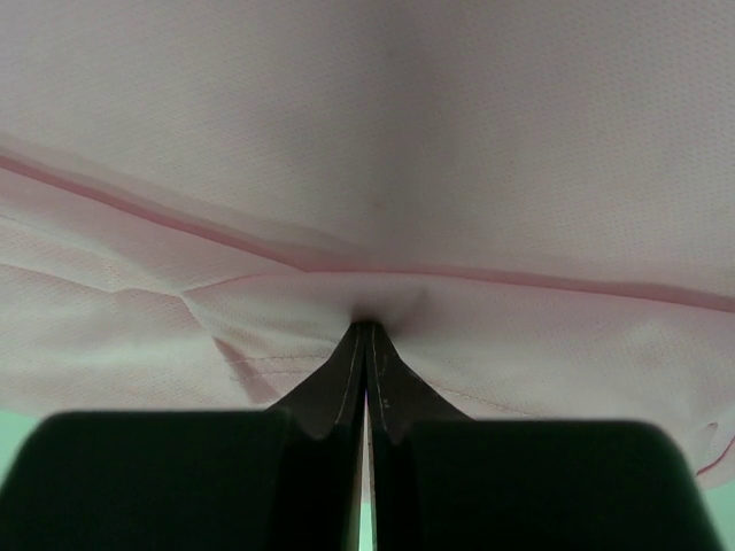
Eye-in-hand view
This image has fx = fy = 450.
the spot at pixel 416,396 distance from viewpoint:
8.6 cm
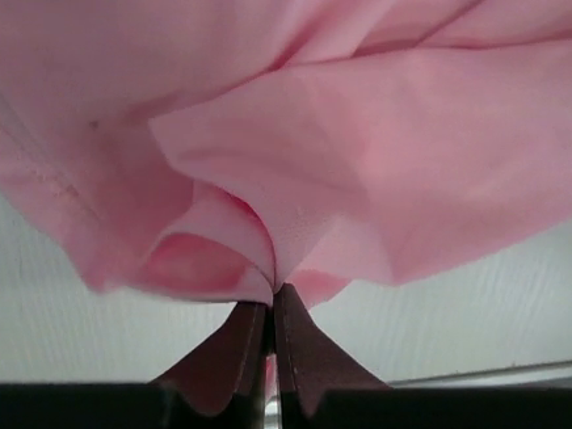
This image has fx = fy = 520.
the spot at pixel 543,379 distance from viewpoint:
30.9 cm
